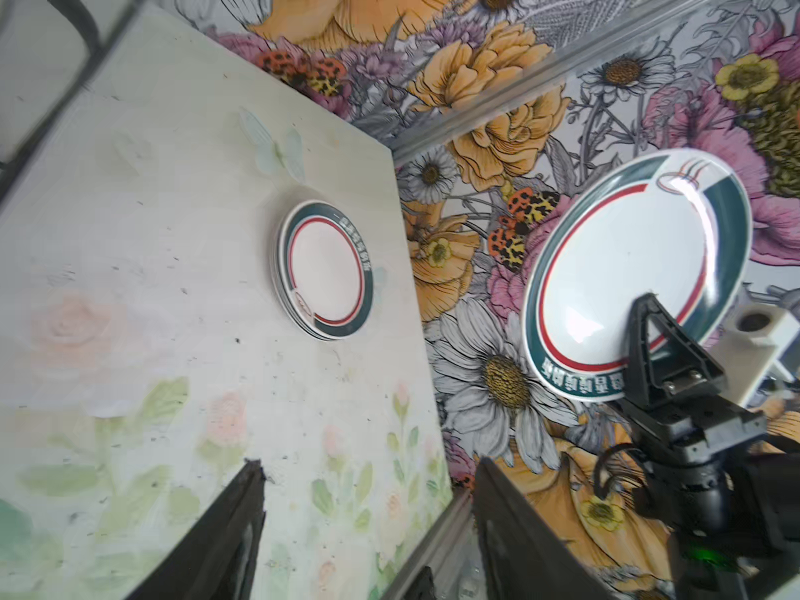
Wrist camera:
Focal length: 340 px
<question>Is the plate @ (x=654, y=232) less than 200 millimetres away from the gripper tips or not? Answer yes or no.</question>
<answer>no</answer>
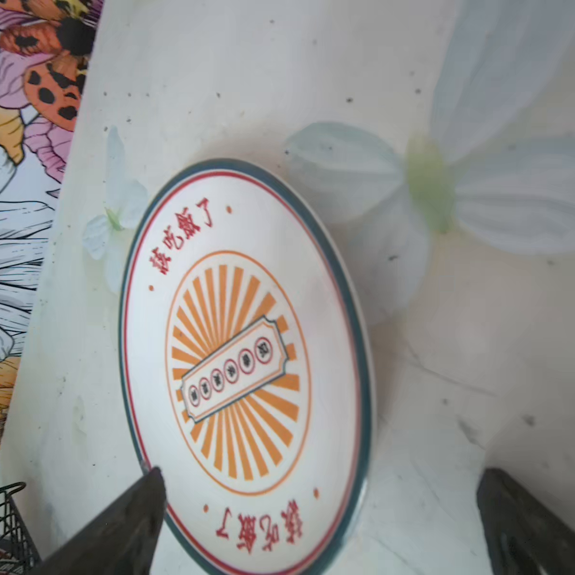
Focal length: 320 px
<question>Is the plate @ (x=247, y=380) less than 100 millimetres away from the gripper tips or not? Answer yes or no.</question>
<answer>yes</answer>
